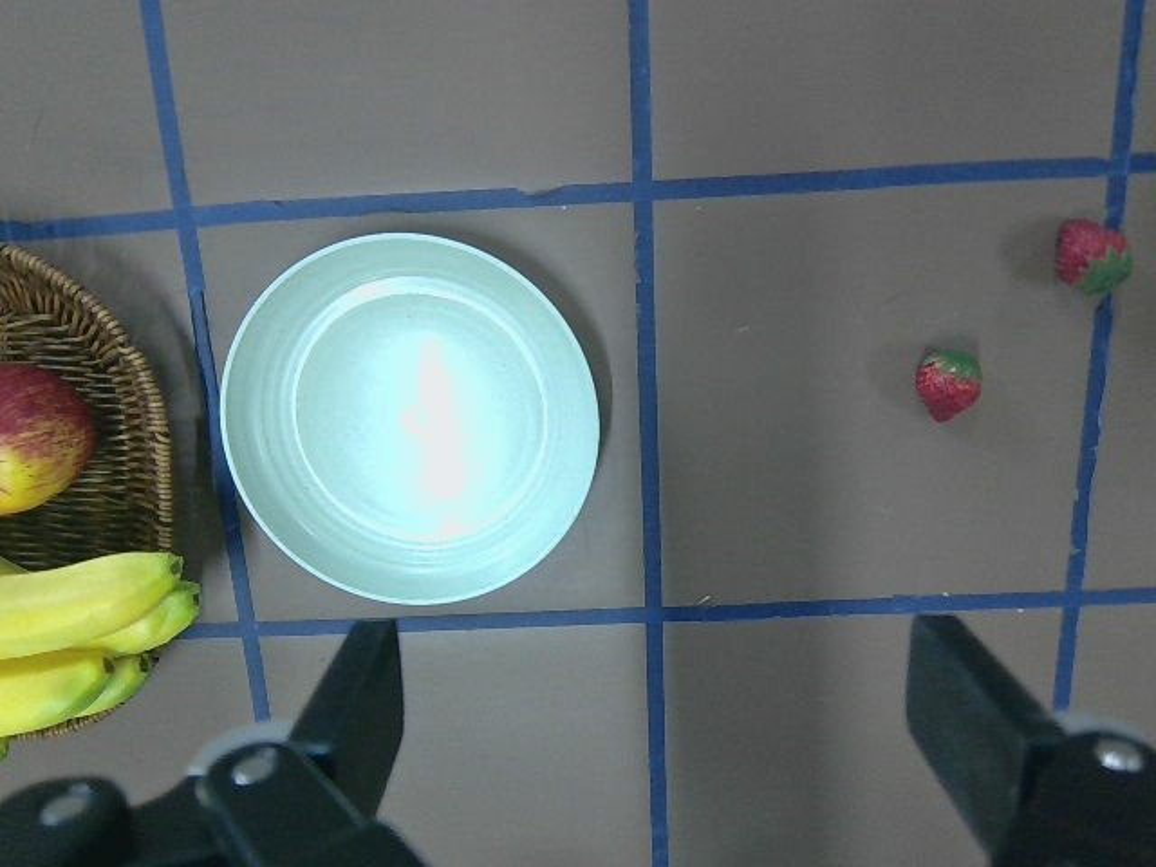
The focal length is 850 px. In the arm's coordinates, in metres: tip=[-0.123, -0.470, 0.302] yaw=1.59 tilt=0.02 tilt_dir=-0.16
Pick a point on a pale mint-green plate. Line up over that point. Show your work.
Pale mint-green plate: at (410, 407)
Where the gripper would land: (628, 373)
Gap right in the image: about -0.117 m
Gap up in the image: about -0.015 m
Image right, in the arm's axes = (cos(yaw), sin(yaw)) = (cos(1.59), sin(1.59)) = (-0.019, 1.000)
Image up, in the arm's axes = (-sin(yaw), cos(yaw)) = (-1.000, -0.019)
Move = gap right * image right + gap up * image up = -0.117 * (-0.019, 1.000) + (-0.015) * (-1.000, -0.019) = (0.017, -0.117) m
Target = tip + move = (-0.123, -0.470) + (0.017, -0.117) = (-0.106, -0.587) m
Length of the move = sqrt(0.017^2 + (-0.117)^2) = 0.118 m
Lined up before moving (within 0.02 m)? 0.118 >= 0.02, so no
